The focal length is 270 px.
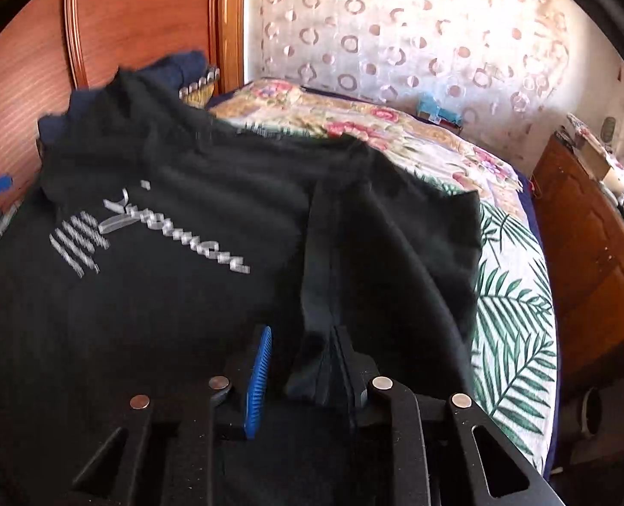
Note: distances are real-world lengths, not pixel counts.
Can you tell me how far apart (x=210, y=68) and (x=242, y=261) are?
343 mm

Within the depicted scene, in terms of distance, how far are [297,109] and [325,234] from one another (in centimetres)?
98.4

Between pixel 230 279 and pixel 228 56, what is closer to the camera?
pixel 230 279

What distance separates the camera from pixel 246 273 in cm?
16.6

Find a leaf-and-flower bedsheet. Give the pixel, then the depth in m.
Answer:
(512,300), 0.175 m

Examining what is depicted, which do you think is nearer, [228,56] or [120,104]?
[120,104]

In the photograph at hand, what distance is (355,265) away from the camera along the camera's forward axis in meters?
0.171

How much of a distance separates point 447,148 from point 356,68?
1056 millimetres

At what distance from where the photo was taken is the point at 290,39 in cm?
148.0

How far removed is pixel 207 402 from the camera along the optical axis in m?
0.062

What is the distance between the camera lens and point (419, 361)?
0.127 metres

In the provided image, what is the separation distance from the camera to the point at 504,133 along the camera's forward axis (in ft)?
4.335

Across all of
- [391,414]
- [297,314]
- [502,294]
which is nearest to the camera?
[391,414]

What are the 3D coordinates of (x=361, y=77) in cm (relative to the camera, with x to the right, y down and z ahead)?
(34.8, -121.8, 153.0)

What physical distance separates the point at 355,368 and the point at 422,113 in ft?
5.779

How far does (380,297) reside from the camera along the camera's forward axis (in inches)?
6.14

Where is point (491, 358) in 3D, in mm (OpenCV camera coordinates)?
(126, 71, 143)

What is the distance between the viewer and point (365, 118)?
0.980 m
